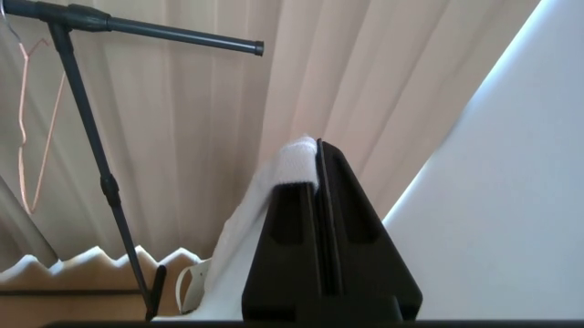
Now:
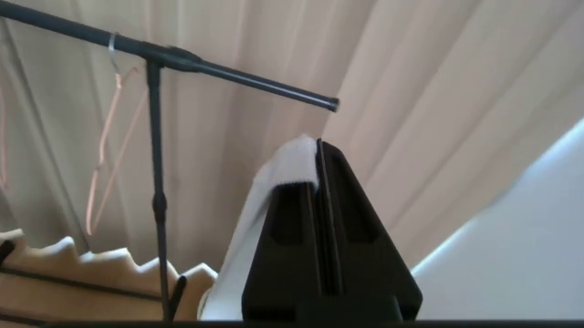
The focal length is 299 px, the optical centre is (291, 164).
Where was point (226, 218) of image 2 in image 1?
[193, 197]
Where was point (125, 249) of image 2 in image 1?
[97, 247]
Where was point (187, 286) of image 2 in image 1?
[167, 274]
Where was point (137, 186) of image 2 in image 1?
[92, 179]
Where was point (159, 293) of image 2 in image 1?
[137, 285]
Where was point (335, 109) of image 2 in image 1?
[262, 54]
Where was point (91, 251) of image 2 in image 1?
[60, 259]
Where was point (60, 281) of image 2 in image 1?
[33, 293]
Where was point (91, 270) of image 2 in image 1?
[65, 276]
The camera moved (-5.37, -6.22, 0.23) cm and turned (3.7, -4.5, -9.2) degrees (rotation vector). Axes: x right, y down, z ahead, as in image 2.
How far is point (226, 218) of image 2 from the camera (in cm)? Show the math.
In image 1: (193, 197)
Lens distortion: small
Without the rotation = (193, 197) rotated by (-3.7, 4.5, 9.2) degrees = (212, 202)
Disparity in y = 202 - 218 = -16 px
Pixels from centre = 202 - 164 = 38 px
Depth = (focal length · move down - pixels from centre · move ahead) / disparity = (299 · (-6.22) - 38 · 0.23) / (-16) = (-1859.78 - 8.74) / (-16) = -1868.52 / (-16) = 116.8 cm
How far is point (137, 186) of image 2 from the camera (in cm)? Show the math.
In image 1: (92, 179)
Lens distortion: small
Without the rotation = (92, 179) rotated by (-3.7, 4.5, 9.2) degrees = (123, 168)
Disparity in y = 168 - 186 = -18 px
Pixels from centre = 168 - 164 = 4 px
Depth = (focal length · move down - pixels from centre · move ahead) / disparity = (299 · (-6.22) - 4 · 0.23) / (-18) = (-1859.78 - 0.92) / (-18) = -1860.7 / (-18) = 103.4 cm
